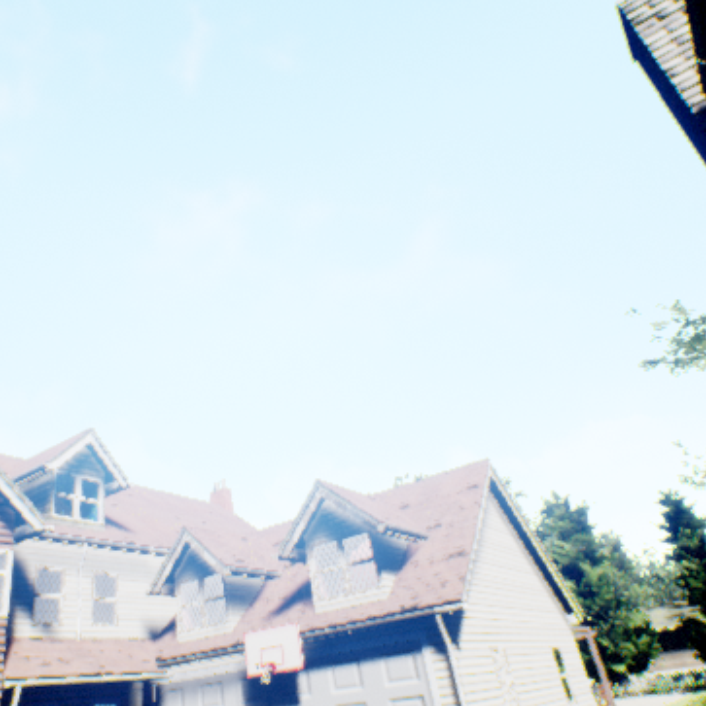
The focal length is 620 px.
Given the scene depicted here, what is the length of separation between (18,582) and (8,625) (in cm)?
110

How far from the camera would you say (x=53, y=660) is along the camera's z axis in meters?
15.0

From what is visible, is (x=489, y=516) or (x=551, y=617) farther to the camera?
(x=551, y=617)

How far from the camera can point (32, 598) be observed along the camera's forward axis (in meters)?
15.9

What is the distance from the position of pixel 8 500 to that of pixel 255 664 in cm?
755

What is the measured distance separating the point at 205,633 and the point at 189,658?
2.97ft

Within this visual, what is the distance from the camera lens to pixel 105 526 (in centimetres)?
1979

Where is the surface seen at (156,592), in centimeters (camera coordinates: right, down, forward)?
(-617, 737, 1853)

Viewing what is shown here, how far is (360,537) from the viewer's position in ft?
62.5

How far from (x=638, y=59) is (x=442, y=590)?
11224mm

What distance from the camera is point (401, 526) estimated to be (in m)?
16.6

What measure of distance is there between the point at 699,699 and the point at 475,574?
2287cm

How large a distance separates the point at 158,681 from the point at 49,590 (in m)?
4.76

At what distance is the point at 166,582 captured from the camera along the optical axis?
1889cm

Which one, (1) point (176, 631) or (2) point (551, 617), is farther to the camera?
(2) point (551, 617)

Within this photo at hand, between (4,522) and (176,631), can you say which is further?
(176,631)

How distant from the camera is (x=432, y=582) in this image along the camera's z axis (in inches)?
602

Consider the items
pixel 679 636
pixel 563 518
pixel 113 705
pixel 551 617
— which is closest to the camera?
pixel 113 705

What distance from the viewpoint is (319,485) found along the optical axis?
1677cm

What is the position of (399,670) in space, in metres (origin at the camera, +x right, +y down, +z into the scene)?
(0.91, 7.23, 14.66)

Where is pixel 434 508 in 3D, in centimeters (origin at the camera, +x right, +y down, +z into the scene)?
(219, 455, 1896)

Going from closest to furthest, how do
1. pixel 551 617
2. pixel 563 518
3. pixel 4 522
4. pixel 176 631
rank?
pixel 4 522 < pixel 176 631 < pixel 551 617 < pixel 563 518

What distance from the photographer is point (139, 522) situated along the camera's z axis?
22.1 metres
